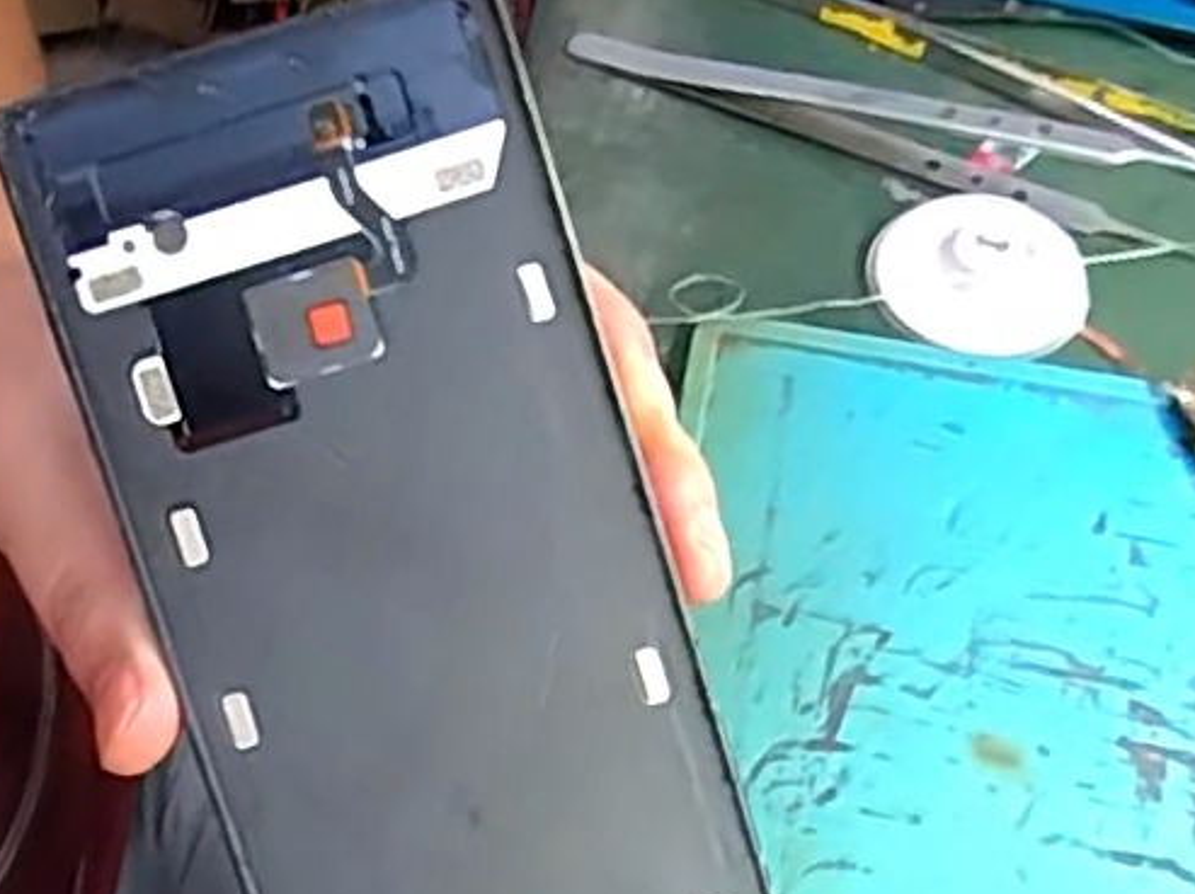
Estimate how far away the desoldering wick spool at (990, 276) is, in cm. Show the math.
Edge pixels: (864, 276), (1088, 276)
Physical size ≈ 4.8 cm
Size in the image = 1088 - 864 = 224 px
Focal length ≈ 1380 px
Depth = focal length × physical size / size in the image = 1380 × 4.8 / 224 = 29.6 cm
